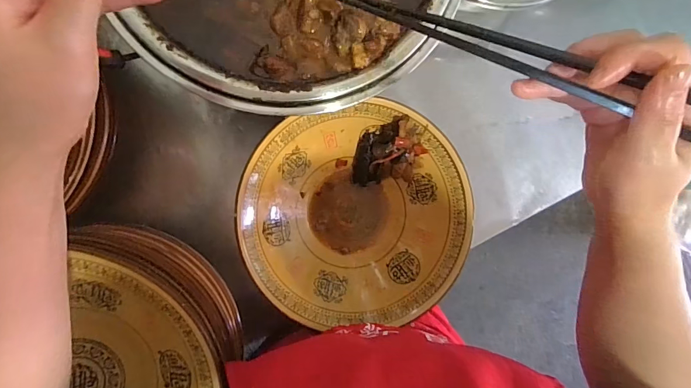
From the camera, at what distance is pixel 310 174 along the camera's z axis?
452 mm

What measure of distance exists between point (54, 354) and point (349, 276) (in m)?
0.29

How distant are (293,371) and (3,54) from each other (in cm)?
22.8

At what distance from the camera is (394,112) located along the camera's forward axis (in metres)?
0.42

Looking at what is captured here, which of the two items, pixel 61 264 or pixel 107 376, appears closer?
pixel 61 264

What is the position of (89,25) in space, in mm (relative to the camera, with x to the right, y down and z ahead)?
(-106, -70, 163)

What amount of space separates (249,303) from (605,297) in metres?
0.37

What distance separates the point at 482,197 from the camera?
515mm

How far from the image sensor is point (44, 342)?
21.0 centimetres

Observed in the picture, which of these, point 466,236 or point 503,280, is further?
point 503,280

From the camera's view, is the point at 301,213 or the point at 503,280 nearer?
the point at 301,213

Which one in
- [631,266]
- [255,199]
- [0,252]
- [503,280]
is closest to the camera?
[0,252]

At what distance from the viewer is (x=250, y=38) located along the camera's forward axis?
307 millimetres

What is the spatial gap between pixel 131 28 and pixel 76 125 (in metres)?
0.12

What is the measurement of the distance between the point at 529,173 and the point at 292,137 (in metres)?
0.31

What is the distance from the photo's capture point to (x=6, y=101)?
0.16 m

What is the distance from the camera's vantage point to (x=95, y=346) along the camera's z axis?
12.87 inches

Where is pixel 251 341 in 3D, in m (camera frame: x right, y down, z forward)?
(-0.112, 0.176, 0.470)

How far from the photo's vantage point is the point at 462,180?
0.42m

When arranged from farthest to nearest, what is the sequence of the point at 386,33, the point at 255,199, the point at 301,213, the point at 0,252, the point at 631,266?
the point at 301,213
the point at 255,199
the point at 386,33
the point at 631,266
the point at 0,252

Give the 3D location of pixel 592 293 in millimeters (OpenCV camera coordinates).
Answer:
(183, 73, 292)

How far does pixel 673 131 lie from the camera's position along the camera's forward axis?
0.610 feet

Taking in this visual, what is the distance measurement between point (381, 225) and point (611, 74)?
1.014 feet
